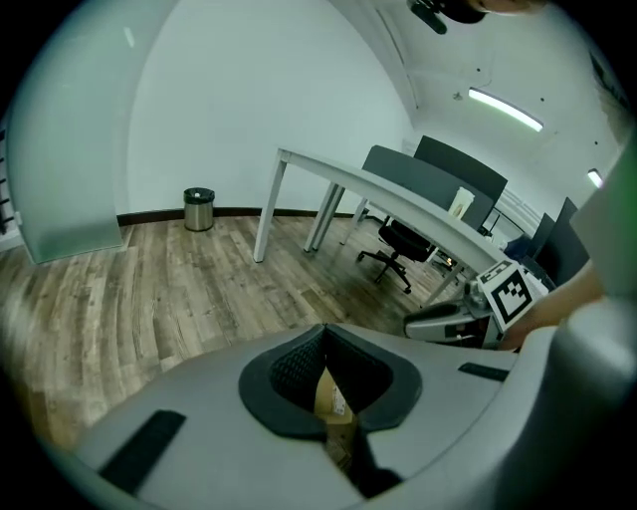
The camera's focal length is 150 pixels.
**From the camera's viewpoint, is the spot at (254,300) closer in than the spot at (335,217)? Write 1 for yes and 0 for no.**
1

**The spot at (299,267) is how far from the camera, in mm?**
1149 millimetres

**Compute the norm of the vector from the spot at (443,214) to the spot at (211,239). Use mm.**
1303 millimetres

